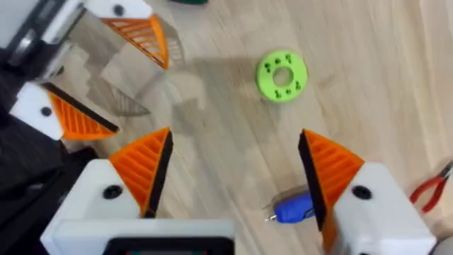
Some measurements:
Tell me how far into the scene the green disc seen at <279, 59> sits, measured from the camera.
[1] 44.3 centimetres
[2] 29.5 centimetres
[1]
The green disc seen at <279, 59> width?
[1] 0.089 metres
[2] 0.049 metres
[1]
